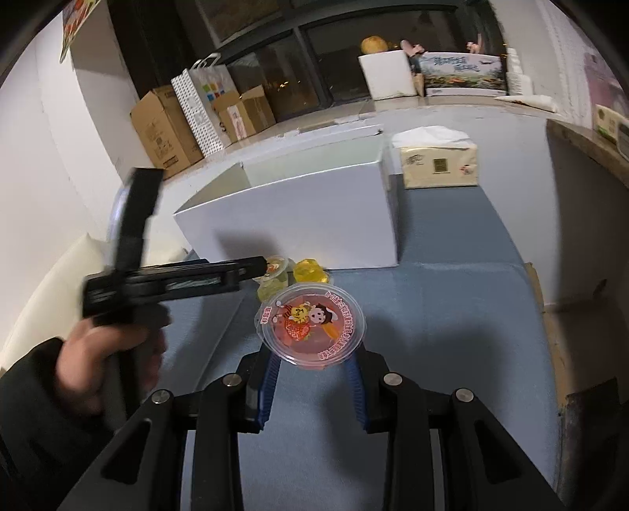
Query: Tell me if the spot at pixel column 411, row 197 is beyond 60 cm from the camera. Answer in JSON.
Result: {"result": false}
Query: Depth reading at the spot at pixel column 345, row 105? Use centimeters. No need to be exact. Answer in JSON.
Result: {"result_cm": 76}
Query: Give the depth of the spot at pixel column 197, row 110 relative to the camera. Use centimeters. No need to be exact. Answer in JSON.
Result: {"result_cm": 71}
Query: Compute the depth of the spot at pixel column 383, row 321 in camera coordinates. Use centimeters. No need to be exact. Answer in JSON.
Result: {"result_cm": 21}
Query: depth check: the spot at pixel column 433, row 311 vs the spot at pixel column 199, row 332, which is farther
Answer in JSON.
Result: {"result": "spot at pixel column 199, row 332"}
